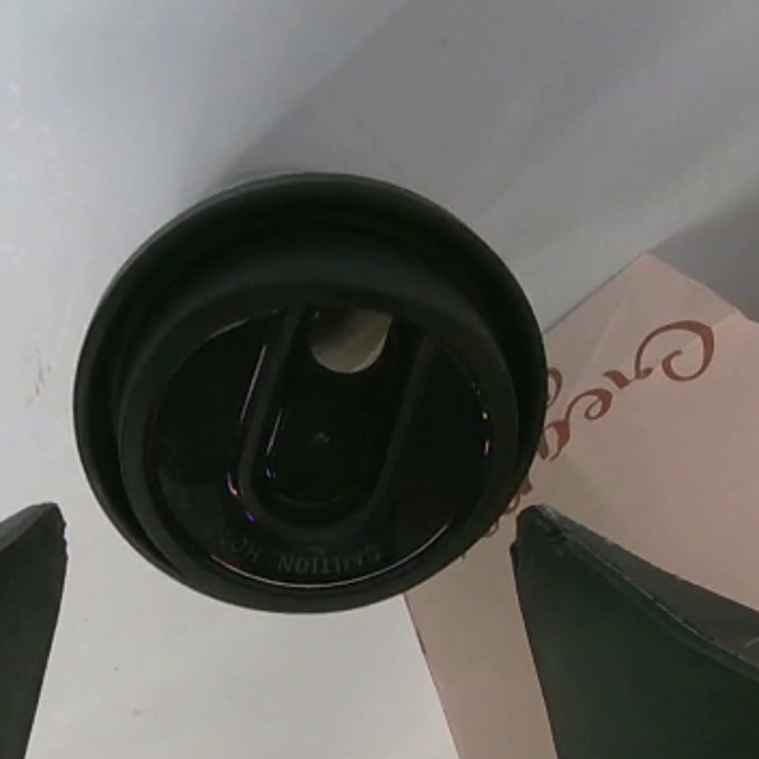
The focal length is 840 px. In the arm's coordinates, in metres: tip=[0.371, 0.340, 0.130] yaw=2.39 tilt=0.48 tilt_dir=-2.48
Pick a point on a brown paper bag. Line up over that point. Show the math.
Brown paper bag: pixel (736, 456)
Where the gripper would land: (286, 512)
Gap right in the image ≈ 0.095 m
Gap up in the image ≈ -0.003 m
Image right, in the arm's axes = (cos(yaw), sin(yaw)) = (cos(2.39), sin(2.39)) = (-0.731, 0.683)
Image up, in the arm's axes = (-sin(yaw), cos(yaw)) = (-0.683, -0.731)
Move = gap right × image right + gap up × image up = 0.095 × (-0.731, 0.683) + (-0.003) × (-0.683, -0.731) = (-0.067, 0.067) m
Target = tip + move = (0.371, 0.340) + (-0.067, 0.067) = (0.304, 0.407) m
Length of the move = √((-0.067)² + 0.067²) = 0.095 m
Lined up before moving (within 0.02 m)? 0.095 ≥ 0.02, so no
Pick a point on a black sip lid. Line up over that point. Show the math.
Black sip lid: pixel (310, 390)
Where the gripper would land: (286, 512)
Gap right in the image ≈ 0.005 m
Gap up in the image ≈ 0.022 m
Image right, in the arm's axes = (cos(yaw), sin(yaw)) = (cos(2.39), sin(2.39)) = (-0.731, 0.683)
Image up, in the arm's axes = (-sin(yaw), cos(yaw)) = (-0.683, -0.731)
Move = gap right × image right + gap up × image up = 0.005 × (-0.731, 0.683) + 0.022 × (-0.683, -0.731) = (-0.019, -0.013) m
Target = tip + move = (0.371, 0.340) + (-0.019, -0.013) = (0.352, 0.327) m
Length of the move = √((-0.019)² + (-0.013)²) = 0.023 m
Lined up before moving (within 0.02 m)? 0.023 ≥ 0.02, so no
